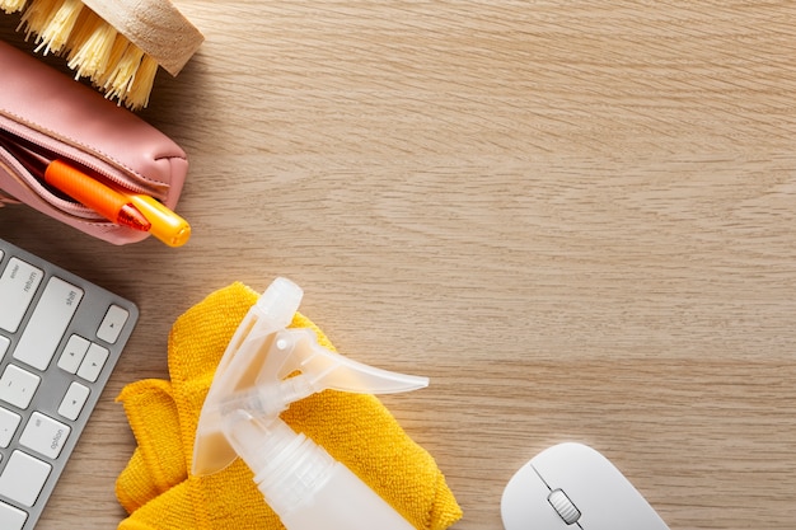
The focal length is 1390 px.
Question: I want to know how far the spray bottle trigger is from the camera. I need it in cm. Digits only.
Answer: 55.4

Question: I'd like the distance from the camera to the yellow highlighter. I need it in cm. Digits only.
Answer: 53.2

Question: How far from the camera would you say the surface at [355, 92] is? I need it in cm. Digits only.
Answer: 57.3

